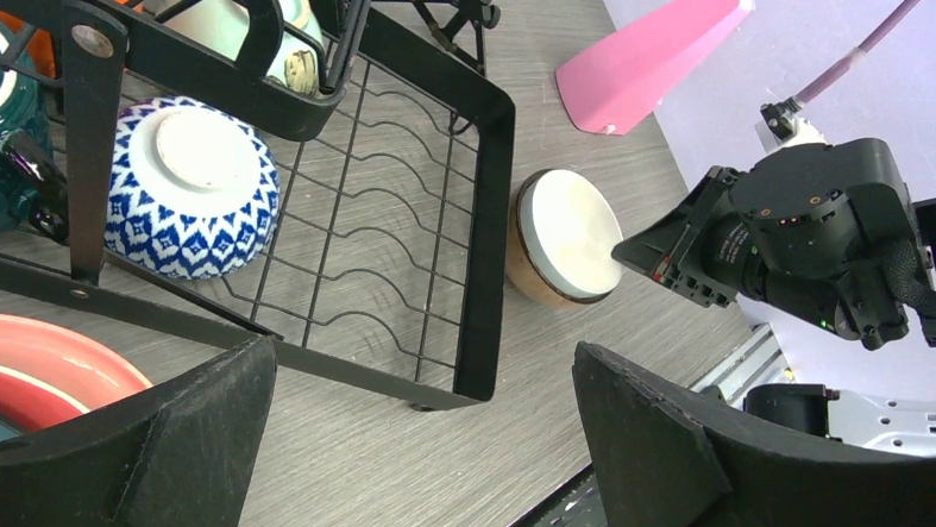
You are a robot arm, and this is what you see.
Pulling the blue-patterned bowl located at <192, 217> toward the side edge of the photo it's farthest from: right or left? right
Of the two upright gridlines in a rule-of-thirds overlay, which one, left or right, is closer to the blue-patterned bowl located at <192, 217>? left
